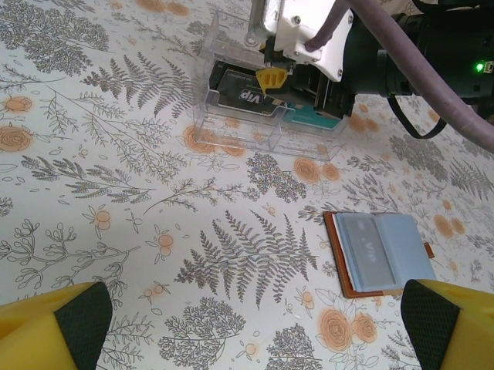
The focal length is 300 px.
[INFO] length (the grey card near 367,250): 9.2cm
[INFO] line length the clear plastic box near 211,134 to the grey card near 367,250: 23.5cm
